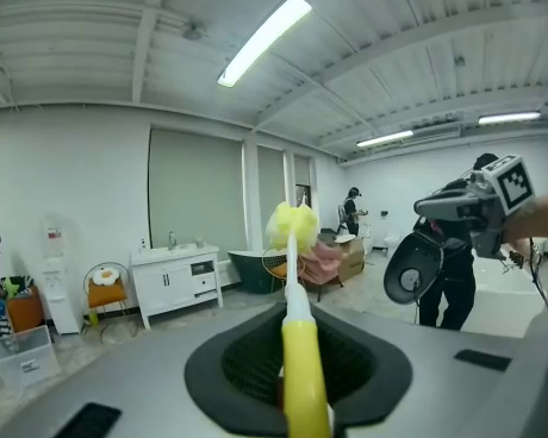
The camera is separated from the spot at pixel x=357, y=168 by 4.75 meters.
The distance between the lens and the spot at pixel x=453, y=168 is 2.85 meters.
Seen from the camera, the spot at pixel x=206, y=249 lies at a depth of 2.21 meters.
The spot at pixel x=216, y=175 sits 2.90 meters from the camera.
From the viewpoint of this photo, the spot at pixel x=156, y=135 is 2.27 meters away.
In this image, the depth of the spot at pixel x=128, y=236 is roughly 2.00 meters.
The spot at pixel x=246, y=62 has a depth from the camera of 1.31 meters.
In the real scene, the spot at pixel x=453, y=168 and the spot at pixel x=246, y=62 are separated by 4.59 meters, point to point.
